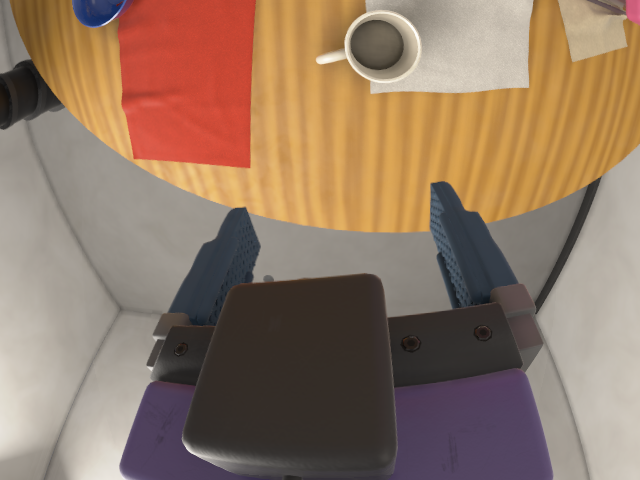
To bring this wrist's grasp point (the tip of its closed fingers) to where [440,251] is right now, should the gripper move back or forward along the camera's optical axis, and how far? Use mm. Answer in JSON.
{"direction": "back", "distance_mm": 23}

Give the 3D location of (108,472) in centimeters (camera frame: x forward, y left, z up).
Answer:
(101.7, 115.4, -126.8)

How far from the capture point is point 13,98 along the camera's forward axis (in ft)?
1.056

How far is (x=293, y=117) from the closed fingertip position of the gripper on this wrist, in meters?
0.292

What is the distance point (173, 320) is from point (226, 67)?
0.377m

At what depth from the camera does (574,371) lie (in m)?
1.171

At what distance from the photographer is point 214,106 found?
0.389 m

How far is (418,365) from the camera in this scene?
2.37 inches

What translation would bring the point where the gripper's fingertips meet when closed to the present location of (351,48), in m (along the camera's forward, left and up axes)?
(0.172, -0.030, 0.229)

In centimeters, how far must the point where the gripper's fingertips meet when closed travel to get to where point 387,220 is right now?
35.6

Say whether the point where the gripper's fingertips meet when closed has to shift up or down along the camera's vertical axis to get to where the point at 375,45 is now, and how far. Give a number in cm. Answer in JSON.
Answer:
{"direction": "up", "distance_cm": 23.2}

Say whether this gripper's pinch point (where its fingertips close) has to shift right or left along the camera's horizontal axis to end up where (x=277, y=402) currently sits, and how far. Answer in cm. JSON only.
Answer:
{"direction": "left", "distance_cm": 1.6}

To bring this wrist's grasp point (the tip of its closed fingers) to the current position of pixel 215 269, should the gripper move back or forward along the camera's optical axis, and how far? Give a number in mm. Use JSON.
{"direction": "back", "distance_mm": 39}

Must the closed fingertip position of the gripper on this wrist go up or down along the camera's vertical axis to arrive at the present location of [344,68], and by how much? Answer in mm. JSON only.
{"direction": "up", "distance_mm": 211}

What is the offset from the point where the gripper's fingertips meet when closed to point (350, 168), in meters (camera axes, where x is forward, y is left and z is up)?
(0.284, -0.035, 0.094)

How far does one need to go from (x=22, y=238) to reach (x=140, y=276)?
0.825 meters

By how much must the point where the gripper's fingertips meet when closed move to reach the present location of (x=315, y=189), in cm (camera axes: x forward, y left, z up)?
(31.0, 1.7, 6.6)

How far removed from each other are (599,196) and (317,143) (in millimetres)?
1554

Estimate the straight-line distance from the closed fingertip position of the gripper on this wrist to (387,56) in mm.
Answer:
291

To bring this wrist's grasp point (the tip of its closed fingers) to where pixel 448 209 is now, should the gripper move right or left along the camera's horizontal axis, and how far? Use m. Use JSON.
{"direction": "right", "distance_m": 0.044}
